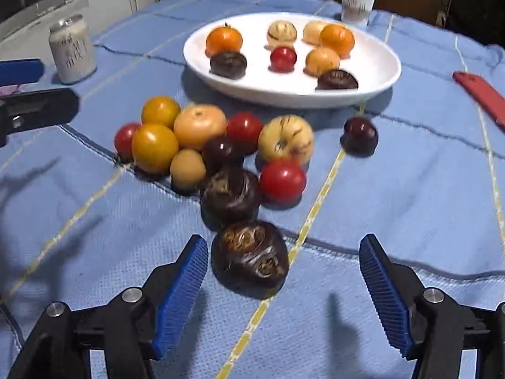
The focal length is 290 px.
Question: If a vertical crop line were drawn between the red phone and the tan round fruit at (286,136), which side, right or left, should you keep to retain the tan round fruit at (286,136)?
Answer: Left.

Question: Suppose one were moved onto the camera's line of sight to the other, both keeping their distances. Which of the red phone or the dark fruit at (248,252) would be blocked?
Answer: The red phone.

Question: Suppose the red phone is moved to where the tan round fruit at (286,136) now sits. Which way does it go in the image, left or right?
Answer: Left.

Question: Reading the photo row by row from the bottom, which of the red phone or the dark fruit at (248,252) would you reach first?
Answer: The dark fruit.

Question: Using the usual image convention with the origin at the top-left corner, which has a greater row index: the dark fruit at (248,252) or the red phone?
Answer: The dark fruit.

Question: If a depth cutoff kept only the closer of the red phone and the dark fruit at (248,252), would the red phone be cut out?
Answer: Yes.

